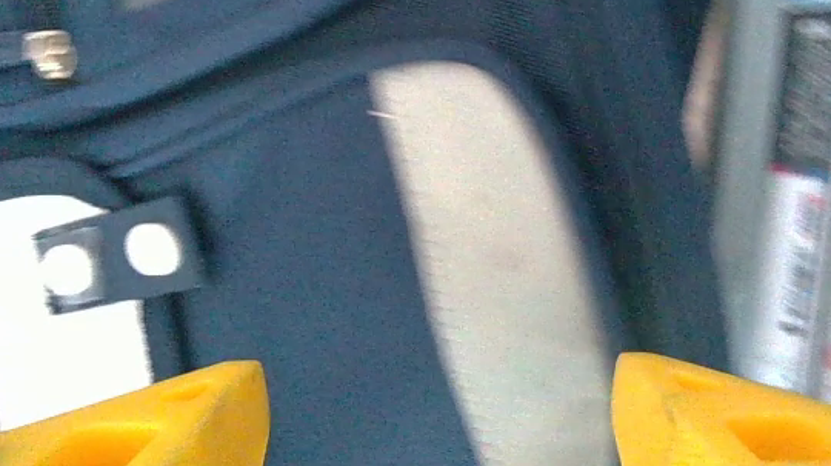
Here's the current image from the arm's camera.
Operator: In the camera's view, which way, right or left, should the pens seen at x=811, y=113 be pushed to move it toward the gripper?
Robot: Left
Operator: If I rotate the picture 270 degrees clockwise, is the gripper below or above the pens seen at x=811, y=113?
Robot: Below
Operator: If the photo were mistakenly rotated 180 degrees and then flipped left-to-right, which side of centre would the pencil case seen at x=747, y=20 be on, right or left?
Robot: Right
